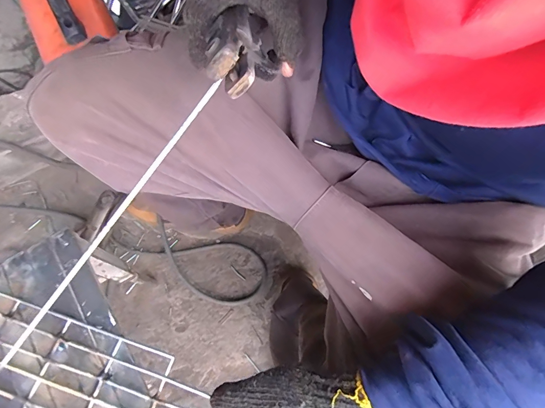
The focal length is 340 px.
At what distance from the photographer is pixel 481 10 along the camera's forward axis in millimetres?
141

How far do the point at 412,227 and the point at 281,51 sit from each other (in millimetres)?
213

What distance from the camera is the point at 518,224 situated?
34.1cm

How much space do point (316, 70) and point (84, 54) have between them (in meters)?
0.233

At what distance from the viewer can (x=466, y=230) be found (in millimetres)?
344

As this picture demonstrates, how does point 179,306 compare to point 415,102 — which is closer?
point 415,102

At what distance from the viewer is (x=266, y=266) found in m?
0.758

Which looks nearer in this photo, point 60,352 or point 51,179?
point 60,352

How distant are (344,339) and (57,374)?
0.898 feet

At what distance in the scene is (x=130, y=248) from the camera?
0.754 metres

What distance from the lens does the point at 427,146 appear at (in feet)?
1.133

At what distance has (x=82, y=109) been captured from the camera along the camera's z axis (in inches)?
11.97

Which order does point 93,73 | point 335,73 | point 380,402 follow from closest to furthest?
point 380,402 → point 93,73 → point 335,73

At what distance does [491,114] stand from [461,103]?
0.021 m

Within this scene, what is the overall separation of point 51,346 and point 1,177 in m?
0.608

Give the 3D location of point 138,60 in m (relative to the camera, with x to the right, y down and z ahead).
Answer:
(-0.130, -0.139, 0.327)

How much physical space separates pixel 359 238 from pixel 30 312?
1.081 feet

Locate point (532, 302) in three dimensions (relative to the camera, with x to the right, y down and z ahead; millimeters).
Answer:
(168, 63, 229)

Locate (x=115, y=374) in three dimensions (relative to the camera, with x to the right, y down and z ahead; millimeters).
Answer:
(-150, 163, 325)

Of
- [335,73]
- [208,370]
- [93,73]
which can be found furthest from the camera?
[208,370]

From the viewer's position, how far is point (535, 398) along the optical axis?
210mm

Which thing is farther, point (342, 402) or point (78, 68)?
point (78, 68)

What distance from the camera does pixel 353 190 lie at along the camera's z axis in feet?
1.243
